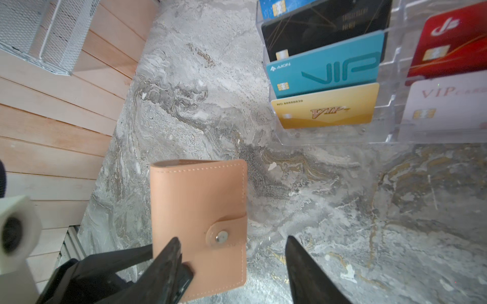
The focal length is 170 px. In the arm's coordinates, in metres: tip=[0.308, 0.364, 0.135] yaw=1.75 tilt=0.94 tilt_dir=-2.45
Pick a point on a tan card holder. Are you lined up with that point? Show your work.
Tan card holder: pixel (198, 190)
Where the gripper would land if it went straight down: (289, 226)
Offset right in the image ≈ -0.025 m
Offset up in the image ≈ 0.030 m
Image right, in the arm's axes = (cos(yaw), sin(yaw)) = (cos(1.75), sin(1.75)) = (-0.178, 0.984)
Image up, in the arm's axes = (-sin(yaw), cos(yaw)) = (-0.984, -0.178)
Move = offset right · image right + offset up · image up = -0.025 · (-0.178, 0.984) + 0.030 · (-0.984, -0.178) = (-0.025, -0.030) m
New position = tip + move = (0.308, 0.364) + (-0.025, -0.030) = (0.283, 0.334) m
Length of the move = √((-0.025)² + (-0.030)²) = 0.039 m
Lined up (within 0.02 m)? 0.039 ≥ 0.02, so no
